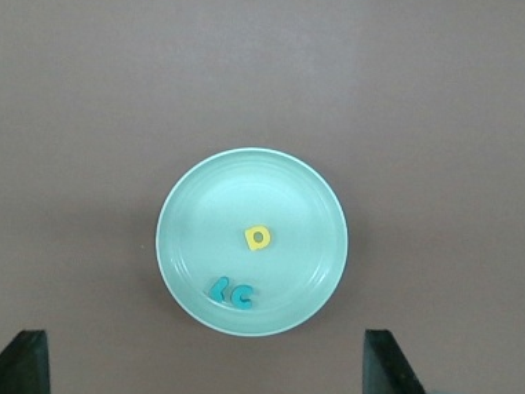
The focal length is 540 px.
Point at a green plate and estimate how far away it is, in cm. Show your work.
Location: (241, 189)
Opposite edges: (157, 242), (346, 242)
Span in pixels = 346 - 157 = 189 px
True span ~ 19.5 cm
Depth = focal length * true span / span in pixels = 540 * 19.5 / 189 = 55.7 cm
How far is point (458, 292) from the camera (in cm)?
57.4
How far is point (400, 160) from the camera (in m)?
0.569
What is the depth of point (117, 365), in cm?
57.7
